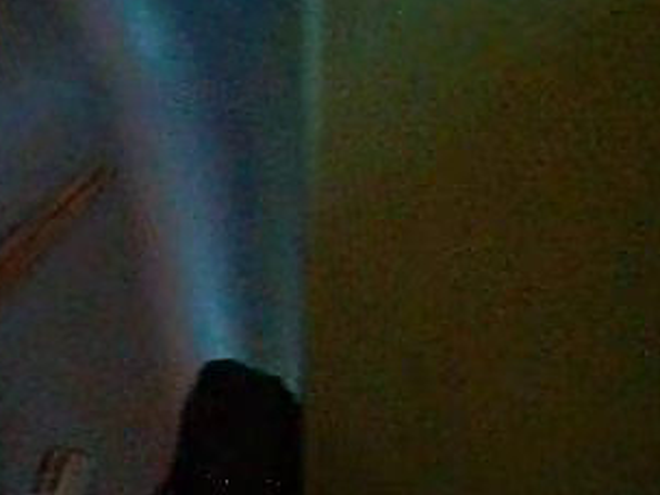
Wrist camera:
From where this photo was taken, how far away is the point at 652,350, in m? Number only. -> 0.062
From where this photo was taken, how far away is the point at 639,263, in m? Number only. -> 0.062
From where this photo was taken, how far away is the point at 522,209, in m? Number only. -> 0.067
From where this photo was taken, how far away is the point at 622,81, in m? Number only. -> 0.062
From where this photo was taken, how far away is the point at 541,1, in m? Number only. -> 0.064
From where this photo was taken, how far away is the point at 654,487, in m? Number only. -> 0.064
